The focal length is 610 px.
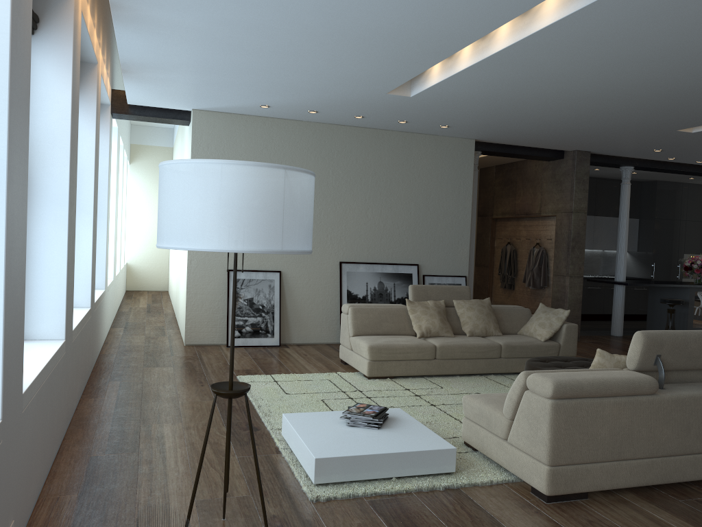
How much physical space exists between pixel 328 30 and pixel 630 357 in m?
3.13

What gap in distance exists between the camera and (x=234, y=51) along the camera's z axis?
5.18 m

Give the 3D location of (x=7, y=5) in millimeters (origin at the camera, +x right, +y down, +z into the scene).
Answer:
(-1289, -969, 2283)

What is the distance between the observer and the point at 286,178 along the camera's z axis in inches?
99.5

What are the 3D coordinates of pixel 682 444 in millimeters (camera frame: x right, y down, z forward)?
(2008, 1098, 3683)

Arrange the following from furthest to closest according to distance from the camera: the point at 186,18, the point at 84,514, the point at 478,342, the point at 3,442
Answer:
the point at 478,342
the point at 186,18
the point at 84,514
the point at 3,442

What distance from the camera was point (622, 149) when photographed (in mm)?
9223

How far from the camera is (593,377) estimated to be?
3.52m

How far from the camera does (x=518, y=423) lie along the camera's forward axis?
144 inches

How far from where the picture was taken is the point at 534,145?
920 centimetres

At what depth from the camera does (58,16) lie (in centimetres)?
398

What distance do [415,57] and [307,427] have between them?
3.15 metres

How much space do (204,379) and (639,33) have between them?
15.6 ft

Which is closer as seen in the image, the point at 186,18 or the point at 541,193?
the point at 186,18

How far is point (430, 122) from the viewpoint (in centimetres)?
784

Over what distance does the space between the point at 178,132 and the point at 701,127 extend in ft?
28.9

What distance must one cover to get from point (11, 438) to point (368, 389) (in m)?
3.67

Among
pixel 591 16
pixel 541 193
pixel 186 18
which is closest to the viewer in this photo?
pixel 591 16

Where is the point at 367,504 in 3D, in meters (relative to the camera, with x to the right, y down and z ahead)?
(0.09, 1.31, 3.31)

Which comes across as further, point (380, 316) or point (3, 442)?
point (380, 316)

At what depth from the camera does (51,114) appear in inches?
157

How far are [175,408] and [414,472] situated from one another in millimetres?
2227

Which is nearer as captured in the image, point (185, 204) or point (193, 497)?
point (185, 204)
